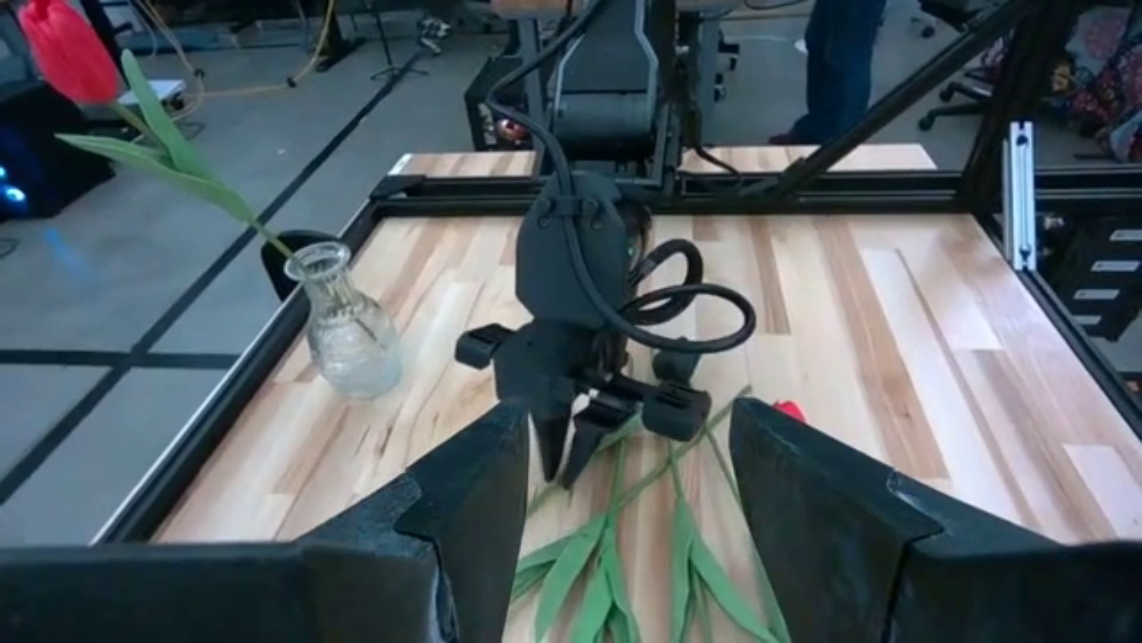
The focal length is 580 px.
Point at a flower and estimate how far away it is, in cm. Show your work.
Position in the image: (68, 52)
Edge pixels: (42, 70), (96, 36)
Size in pixels = √((96 − 42)² + (70 − 36)²) = 64 px
Physical size ≈ 3.0 cm
Depth = focal length × physical size ÷ size in pixels = 580 × 3.0 ÷ 64 = 27.2 cm
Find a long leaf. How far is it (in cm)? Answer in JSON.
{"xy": [596, 599], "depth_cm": 35.6}
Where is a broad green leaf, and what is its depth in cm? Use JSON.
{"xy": [184, 154], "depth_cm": 33.9}
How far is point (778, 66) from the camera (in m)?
3.489
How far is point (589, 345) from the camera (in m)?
0.331
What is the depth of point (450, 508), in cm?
6.5
